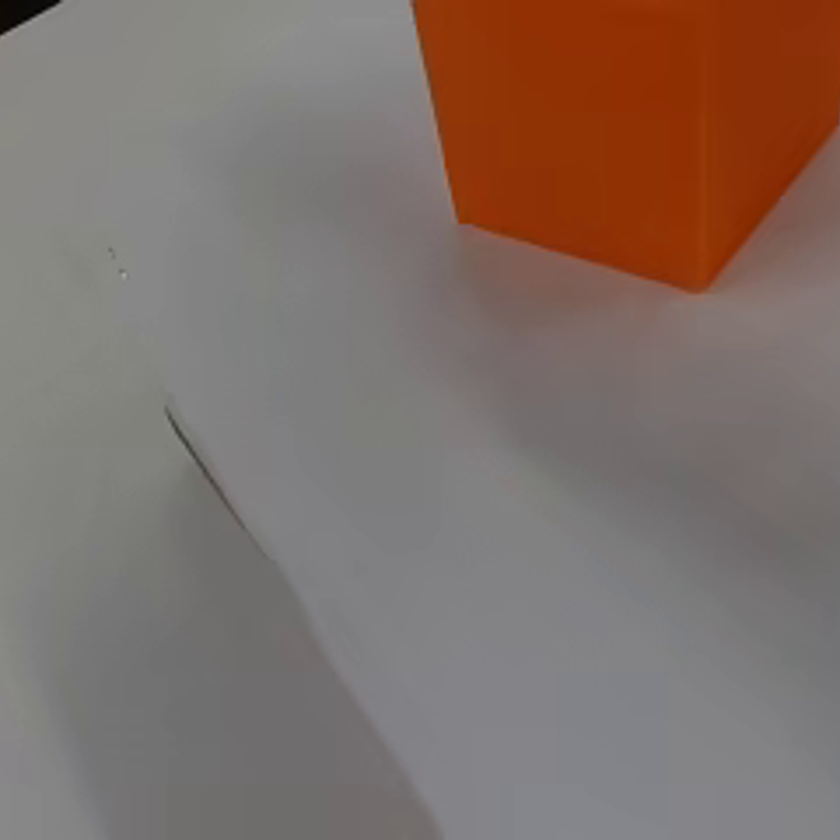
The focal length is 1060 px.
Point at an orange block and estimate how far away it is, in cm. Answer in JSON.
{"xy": [645, 120], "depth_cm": 29.2}
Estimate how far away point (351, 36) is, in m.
0.47
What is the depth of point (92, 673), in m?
0.29
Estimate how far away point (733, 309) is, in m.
0.31
